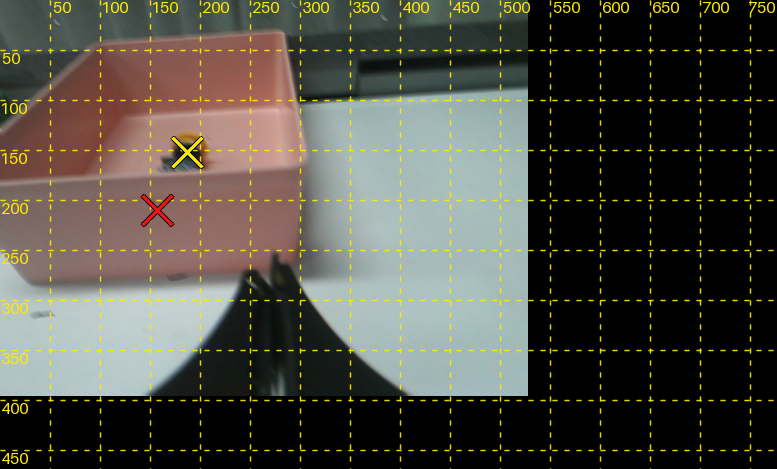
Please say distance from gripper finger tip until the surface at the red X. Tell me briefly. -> Roughly 17.4 cm.
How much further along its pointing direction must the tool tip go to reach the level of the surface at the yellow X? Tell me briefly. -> Around 29.9 cm to go.
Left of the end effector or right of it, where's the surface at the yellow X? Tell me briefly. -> My answer: left.
